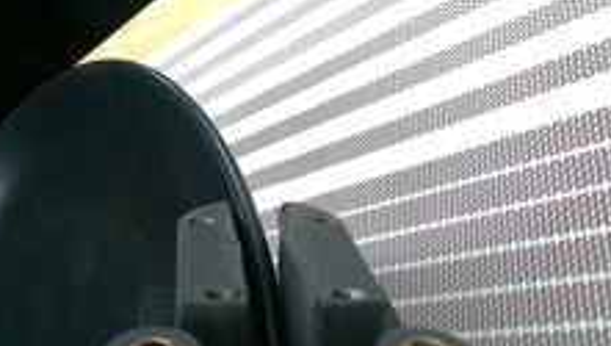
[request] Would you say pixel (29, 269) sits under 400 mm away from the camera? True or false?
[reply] True
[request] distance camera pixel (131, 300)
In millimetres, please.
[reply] Its depth is about 165 mm.
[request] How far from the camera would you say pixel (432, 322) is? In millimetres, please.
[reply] That's 196 mm.
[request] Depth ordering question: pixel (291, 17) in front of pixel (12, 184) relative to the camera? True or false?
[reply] False
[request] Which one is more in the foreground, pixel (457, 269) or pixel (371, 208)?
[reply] Pixel (457, 269) is the nearer one.
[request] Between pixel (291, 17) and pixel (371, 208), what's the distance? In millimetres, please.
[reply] Straight line: 129 mm.
